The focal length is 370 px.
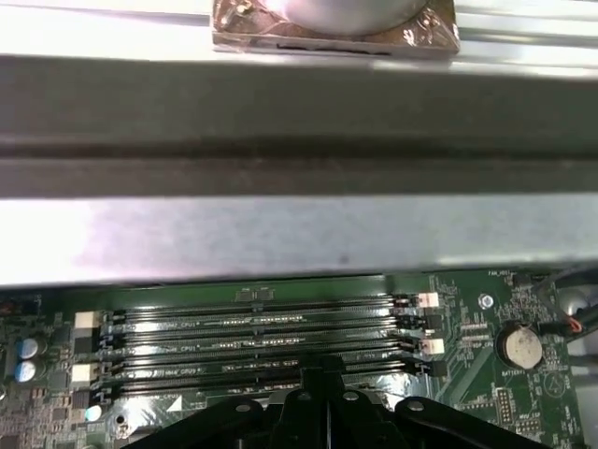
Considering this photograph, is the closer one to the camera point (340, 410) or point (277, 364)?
point (340, 410)

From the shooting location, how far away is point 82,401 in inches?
5.65

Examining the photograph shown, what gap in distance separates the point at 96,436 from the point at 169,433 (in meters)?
0.097

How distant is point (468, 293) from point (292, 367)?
99mm

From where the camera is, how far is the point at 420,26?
236mm

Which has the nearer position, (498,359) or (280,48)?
(498,359)

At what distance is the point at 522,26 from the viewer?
0.262 meters

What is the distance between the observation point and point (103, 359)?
153 millimetres

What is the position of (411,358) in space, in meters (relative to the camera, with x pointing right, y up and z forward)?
(0.055, -0.062, 0.177)

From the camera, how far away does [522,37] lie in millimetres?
260

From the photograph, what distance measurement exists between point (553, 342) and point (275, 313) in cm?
14.9

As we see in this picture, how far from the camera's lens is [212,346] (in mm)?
169

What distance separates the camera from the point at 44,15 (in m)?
0.211

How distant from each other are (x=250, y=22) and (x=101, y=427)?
0.227 metres

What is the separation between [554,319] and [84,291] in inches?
9.32

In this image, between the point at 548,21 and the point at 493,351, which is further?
the point at 548,21

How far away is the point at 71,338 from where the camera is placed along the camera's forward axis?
0.536ft

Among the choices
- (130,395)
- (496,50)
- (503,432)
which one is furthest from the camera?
(496,50)

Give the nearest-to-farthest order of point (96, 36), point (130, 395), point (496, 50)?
point (130, 395) < point (96, 36) < point (496, 50)

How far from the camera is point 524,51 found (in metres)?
0.258

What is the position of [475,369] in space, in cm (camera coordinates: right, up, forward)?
(9.0, -7.1, 18.6)

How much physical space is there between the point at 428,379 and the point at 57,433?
0.554 ft

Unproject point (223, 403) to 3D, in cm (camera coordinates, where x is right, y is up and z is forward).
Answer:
(-2.1, -4.9, 10.5)
